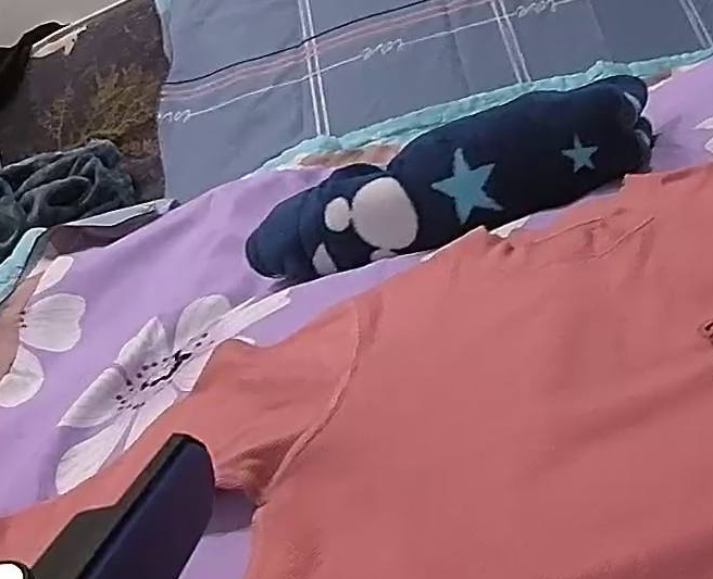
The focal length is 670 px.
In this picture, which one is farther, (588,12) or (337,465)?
(588,12)

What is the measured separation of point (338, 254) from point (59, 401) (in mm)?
296

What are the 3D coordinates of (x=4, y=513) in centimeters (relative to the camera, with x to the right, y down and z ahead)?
(-27.8, 17.1, 44.4)

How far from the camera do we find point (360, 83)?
0.993m

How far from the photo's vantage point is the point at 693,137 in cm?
48.3

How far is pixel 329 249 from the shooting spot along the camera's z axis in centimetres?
59.0

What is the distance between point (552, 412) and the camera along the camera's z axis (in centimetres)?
29.8

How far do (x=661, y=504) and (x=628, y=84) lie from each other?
46.8cm

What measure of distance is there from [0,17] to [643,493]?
1.636m

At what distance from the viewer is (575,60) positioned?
92.8 centimetres

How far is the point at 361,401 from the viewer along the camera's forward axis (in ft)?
1.177

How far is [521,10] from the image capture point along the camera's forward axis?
3.145 feet

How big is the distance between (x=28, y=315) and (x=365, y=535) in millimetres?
552

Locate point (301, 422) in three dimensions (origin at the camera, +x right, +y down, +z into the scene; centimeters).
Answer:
(-3.1, 7.2, 35.9)

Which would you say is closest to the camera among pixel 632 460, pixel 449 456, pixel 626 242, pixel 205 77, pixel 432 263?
pixel 632 460

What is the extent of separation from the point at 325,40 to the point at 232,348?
73.2 cm

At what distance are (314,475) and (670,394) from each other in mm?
175

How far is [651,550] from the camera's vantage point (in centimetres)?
21.4

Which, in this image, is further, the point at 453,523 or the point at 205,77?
the point at 205,77

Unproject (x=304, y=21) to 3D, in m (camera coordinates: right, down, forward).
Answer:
(-0.099, -0.441, 1.048)

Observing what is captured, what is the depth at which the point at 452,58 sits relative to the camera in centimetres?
96.7

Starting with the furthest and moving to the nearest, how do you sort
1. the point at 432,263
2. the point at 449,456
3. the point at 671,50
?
the point at 671,50, the point at 432,263, the point at 449,456

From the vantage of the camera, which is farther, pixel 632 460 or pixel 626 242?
pixel 626 242
